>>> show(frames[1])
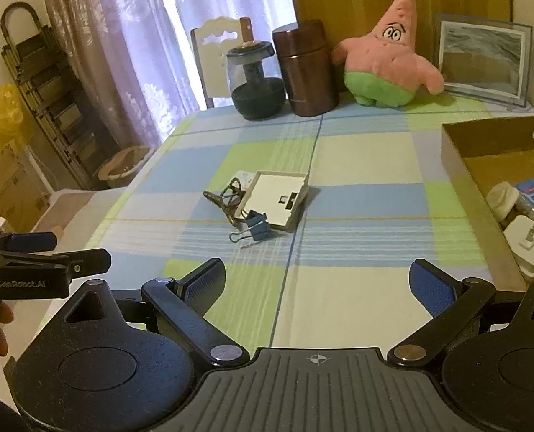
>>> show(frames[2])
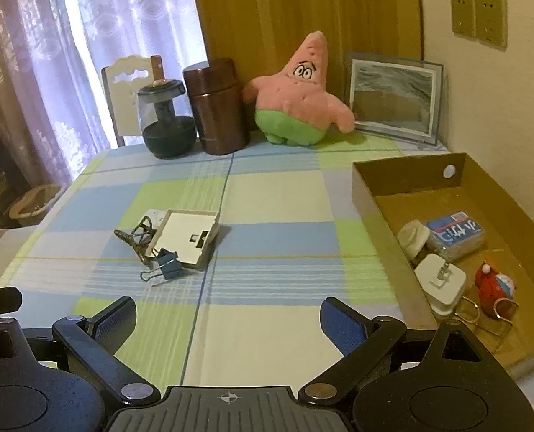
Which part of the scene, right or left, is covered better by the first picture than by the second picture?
left
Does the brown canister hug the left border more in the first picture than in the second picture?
no
